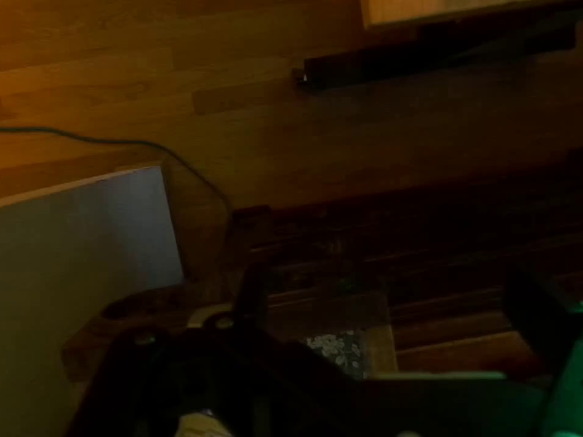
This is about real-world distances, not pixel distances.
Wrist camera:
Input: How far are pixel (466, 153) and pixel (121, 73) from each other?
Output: 0.89 m
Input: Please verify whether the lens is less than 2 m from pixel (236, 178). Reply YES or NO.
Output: YES
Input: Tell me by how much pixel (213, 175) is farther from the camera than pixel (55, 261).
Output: 0.55 m
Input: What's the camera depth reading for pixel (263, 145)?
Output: 1.13 m
